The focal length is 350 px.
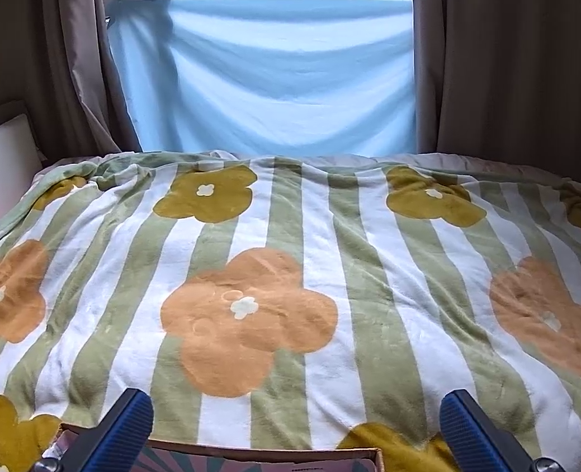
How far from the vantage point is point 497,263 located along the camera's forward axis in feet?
1.820

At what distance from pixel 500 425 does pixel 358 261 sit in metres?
0.361

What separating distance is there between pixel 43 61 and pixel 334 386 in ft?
4.538

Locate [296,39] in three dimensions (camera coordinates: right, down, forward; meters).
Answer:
(0.019, -0.677, 1.040)

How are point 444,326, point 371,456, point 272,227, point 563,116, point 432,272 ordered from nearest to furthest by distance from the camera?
point 371,456
point 444,326
point 432,272
point 272,227
point 563,116

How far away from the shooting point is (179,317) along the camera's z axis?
50.3cm

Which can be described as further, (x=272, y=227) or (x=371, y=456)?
(x=272, y=227)

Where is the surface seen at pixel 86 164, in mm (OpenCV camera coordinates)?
(-574, -227, 848)

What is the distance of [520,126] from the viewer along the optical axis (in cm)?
92.1

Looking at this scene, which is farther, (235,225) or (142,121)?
(142,121)

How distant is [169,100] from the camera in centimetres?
117.8

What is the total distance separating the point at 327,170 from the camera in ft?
3.023

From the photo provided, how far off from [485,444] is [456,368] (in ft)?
1.132

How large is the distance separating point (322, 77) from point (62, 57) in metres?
0.909

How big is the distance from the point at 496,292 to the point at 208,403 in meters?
0.484

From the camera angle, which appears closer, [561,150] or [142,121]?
[561,150]

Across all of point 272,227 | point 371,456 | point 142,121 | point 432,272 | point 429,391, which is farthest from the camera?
point 142,121

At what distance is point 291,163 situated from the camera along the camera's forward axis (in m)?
0.916

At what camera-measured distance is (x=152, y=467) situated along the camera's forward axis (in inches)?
10.07

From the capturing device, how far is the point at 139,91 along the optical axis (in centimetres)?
116.0

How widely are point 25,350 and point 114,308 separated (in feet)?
0.631

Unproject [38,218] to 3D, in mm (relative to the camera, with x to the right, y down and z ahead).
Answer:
(-592, -71, 658)

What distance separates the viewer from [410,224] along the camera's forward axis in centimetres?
68.2
